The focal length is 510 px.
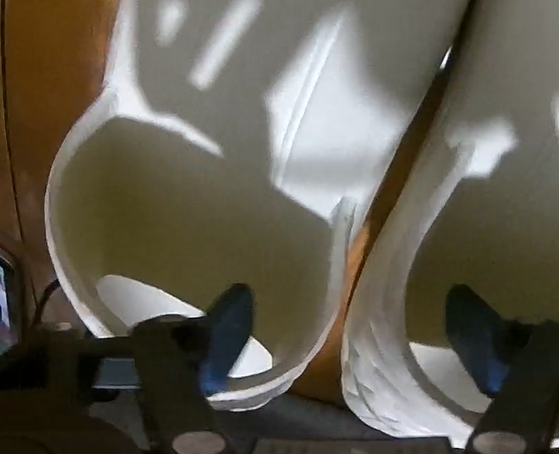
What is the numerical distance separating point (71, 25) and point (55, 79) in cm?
2.7

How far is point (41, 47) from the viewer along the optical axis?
0.558 feet

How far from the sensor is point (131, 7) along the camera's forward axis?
0.137m

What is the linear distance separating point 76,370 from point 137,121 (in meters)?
0.087

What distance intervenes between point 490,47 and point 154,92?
9.5 cm

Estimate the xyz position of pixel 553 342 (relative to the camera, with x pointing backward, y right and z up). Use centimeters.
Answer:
(-8.1, 4.8, -2.2)

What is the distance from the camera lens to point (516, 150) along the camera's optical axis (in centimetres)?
12.0

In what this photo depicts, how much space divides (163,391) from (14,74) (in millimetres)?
164

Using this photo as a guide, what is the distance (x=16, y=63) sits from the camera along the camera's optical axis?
0.179 metres

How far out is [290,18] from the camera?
0.126 metres

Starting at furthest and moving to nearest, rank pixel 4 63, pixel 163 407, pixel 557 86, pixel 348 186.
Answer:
pixel 4 63 > pixel 348 186 > pixel 557 86 > pixel 163 407

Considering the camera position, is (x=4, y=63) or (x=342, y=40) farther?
(x=4, y=63)

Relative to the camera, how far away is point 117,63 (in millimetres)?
148

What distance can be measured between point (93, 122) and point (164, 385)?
0.093m

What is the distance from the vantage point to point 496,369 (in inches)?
3.70

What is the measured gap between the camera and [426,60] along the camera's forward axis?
0.405 ft

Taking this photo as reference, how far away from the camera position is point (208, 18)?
0.133m

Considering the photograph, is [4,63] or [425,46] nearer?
[425,46]

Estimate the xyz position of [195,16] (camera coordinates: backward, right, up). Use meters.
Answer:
(-0.133, -0.025, 0.058)

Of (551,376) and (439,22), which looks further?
(439,22)

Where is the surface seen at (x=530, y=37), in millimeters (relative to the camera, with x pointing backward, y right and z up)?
(-106, 59, 45)

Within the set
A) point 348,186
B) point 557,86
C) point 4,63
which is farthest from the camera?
point 4,63

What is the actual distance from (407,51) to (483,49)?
0.019 m
